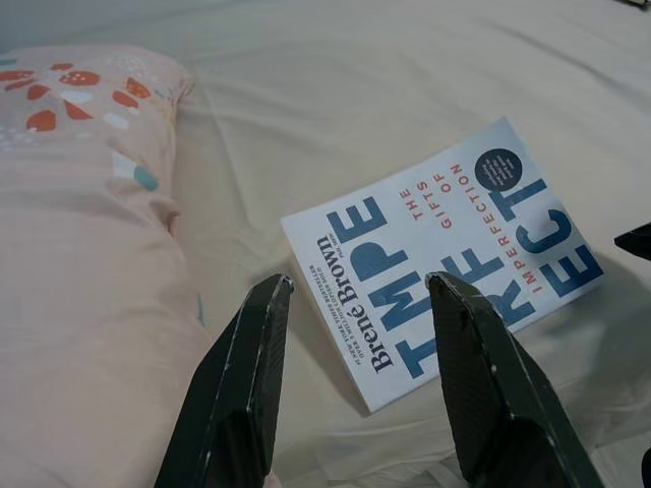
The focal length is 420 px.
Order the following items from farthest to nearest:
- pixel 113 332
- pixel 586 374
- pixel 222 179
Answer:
pixel 222 179, pixel 586 374, pixel 113 332

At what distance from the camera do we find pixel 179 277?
291 millimetres

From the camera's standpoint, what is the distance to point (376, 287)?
0.974 feet

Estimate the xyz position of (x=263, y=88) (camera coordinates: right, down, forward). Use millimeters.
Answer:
(-91, -214, 565)

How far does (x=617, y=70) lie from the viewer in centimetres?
51.5

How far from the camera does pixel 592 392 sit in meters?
0.31

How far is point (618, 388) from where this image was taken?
1.050 ft

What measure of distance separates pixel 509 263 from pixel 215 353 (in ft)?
0.90

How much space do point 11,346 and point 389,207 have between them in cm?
24.6

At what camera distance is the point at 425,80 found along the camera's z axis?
52.5 centimetres

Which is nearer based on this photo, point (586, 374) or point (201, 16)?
point (586, 374)

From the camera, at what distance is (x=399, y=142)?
0.44m

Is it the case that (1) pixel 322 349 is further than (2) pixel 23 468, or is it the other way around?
(1) pixel 322 349

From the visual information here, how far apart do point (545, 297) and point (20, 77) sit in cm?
49.6

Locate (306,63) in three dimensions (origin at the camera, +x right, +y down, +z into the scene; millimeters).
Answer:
(-34, -266, 601)

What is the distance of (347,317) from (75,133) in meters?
0.26

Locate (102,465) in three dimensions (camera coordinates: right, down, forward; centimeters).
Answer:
(-10.3, 10.0, 18.4)

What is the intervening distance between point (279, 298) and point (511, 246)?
26.0 centimetres

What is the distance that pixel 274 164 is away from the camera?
45.0cm

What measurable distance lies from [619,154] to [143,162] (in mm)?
442

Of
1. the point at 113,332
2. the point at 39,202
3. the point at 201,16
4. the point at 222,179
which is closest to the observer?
the point at 113,332

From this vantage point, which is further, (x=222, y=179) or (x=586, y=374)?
(x=222, y=179)

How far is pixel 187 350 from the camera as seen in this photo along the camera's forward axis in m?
0.25
